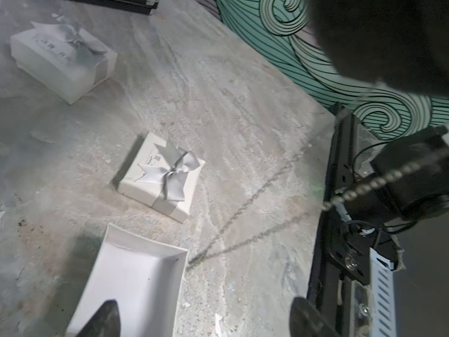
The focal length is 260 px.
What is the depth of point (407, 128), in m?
0.588
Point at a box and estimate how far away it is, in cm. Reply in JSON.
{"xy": [138, 267], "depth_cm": 23.0}
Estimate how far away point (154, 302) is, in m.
0.222
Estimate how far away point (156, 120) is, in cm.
33.6
